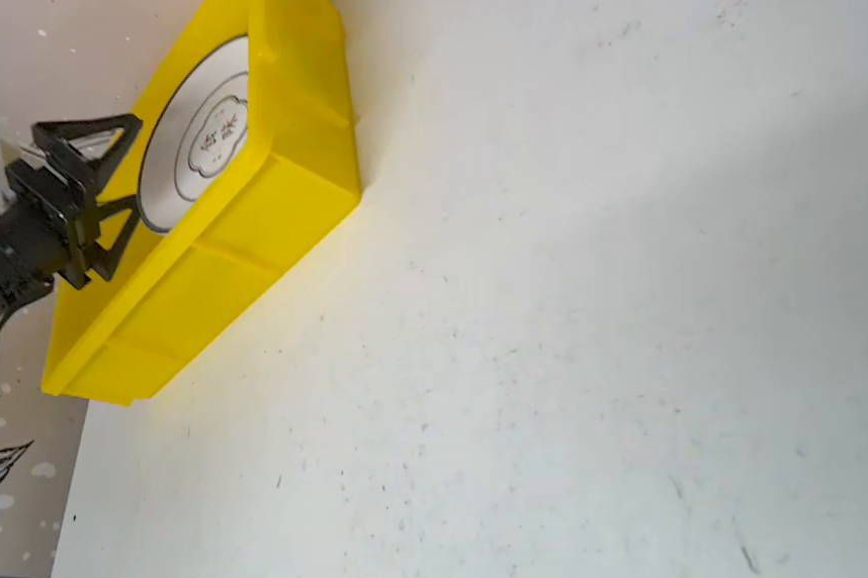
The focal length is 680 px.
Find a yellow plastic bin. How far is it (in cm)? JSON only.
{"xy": [136, 327], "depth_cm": 55.9}
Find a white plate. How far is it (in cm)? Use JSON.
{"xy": [196, 142], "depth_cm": 60.7}
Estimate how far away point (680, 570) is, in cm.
24.4
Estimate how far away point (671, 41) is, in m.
0.32
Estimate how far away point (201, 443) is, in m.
0.56
